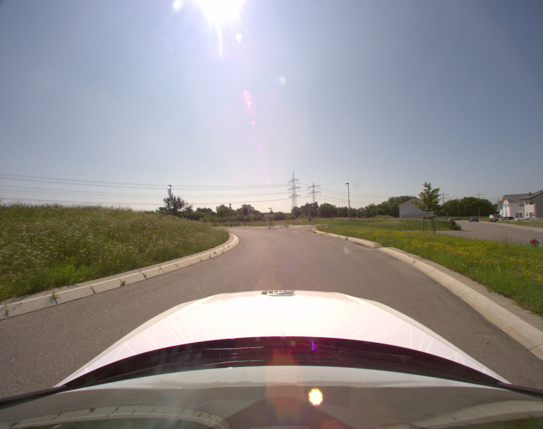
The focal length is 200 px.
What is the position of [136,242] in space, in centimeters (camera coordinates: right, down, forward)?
(-479, 101, 701)

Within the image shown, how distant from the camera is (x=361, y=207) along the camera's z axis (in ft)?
129

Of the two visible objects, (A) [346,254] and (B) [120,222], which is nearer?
(A) [346,254]

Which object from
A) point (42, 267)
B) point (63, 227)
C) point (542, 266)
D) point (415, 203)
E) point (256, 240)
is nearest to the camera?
point (542, 266)

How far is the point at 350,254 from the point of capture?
305 inches

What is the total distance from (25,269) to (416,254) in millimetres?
10480

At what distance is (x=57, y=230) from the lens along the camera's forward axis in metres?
6.65

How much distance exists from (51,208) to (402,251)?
16321mm

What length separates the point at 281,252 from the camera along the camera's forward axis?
8163 millimetres

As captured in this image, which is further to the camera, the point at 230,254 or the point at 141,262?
the point at 230,254

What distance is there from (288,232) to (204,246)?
10881 mm

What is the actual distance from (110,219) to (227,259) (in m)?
7.71

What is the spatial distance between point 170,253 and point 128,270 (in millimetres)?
1632

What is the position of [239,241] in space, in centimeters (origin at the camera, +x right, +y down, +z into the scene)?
(-213, 164, 1202)

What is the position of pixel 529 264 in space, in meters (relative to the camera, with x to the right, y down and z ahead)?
(5.51, 1.09, 4.41)

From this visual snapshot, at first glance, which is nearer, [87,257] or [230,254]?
[87,257]

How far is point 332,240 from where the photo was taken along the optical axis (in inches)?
467

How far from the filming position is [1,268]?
410cm

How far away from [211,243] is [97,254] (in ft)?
14.7

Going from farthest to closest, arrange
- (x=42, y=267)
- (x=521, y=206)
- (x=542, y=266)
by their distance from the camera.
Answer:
(x=521, y=206) → (x=42, y=267) → (x=542, y=266)

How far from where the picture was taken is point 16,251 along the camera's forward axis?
476 centimetres

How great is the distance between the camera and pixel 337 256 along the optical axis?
24.1 ft

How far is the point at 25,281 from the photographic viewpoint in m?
3.65
